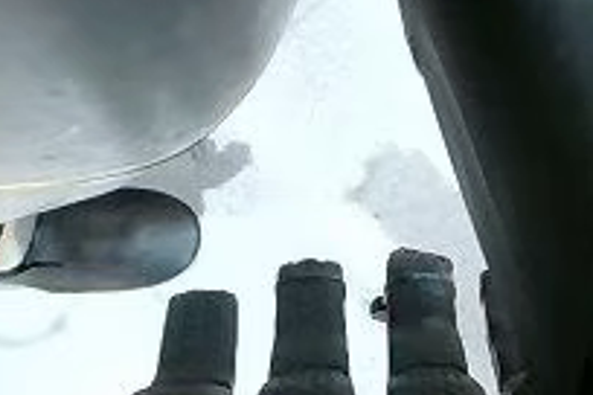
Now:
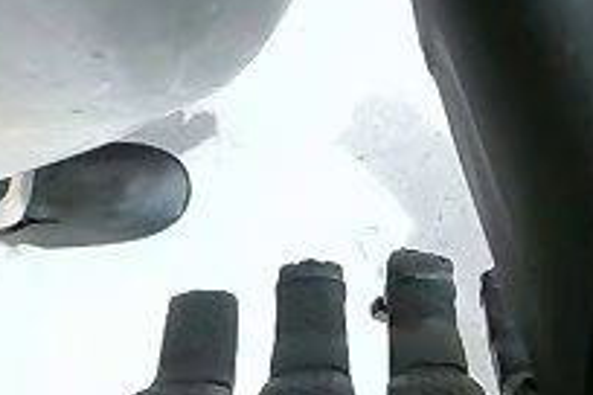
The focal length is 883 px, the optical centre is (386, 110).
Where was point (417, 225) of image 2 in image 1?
hidden
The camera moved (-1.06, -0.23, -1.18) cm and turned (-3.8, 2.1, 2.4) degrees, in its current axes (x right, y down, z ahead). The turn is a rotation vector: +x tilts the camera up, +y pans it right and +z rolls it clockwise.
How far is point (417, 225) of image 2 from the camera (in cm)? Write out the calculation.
In image 1: hidden, so can't triangulate
Depth ≈ 74.5 cm
